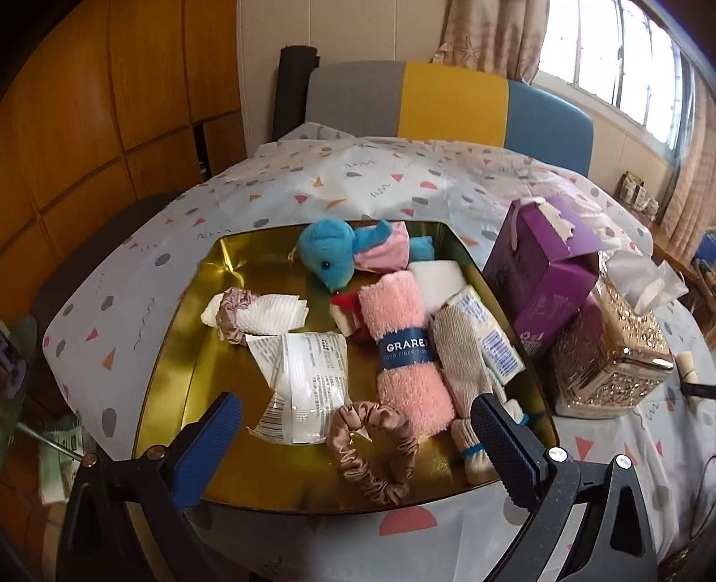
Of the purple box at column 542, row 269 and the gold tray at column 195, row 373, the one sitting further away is the gold tray.
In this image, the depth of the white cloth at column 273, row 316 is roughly 23.0 centimeters.
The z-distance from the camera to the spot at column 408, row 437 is 15.4 centimeters.
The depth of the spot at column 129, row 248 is 41.0 centimeters.
